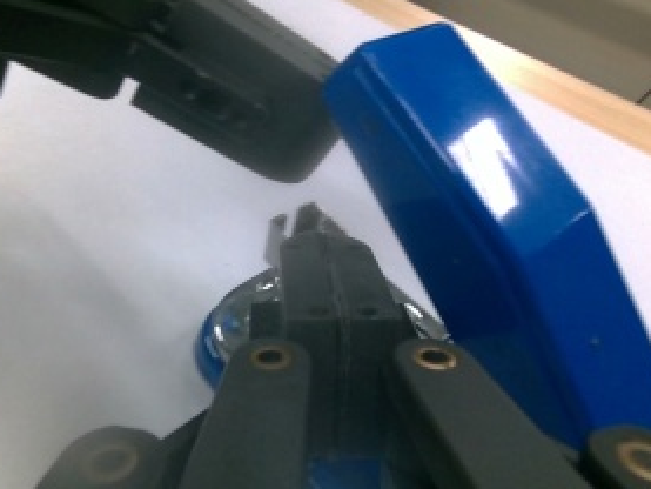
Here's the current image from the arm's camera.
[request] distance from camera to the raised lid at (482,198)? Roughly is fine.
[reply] About 8 centimetres from the camera.
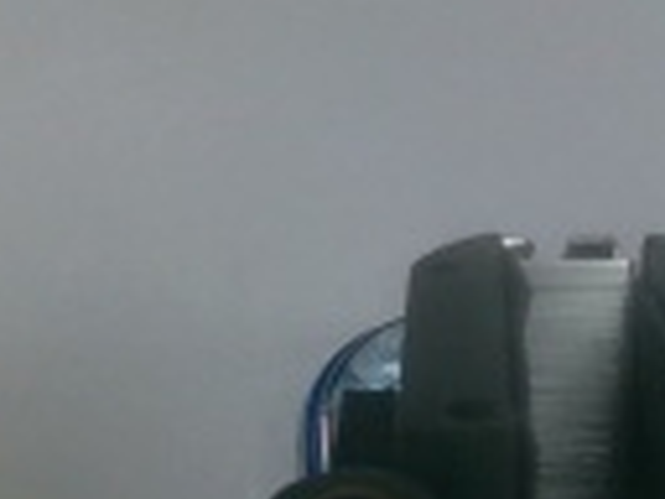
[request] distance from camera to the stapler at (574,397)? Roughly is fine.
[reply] About 10 centimetres from the camera.
